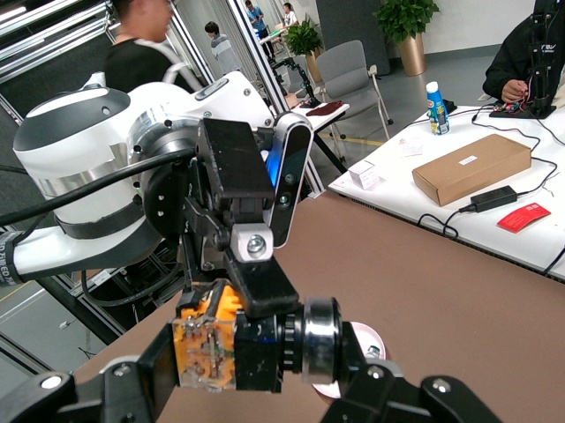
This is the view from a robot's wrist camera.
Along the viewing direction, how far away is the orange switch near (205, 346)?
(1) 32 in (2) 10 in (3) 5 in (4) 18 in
(3) 5 in
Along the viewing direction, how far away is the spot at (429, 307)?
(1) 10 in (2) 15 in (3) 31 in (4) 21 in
(3) 31 in
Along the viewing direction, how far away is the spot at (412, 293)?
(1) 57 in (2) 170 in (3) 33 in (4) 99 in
(3) 33 in
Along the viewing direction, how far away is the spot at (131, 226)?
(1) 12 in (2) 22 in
(1) 12 in
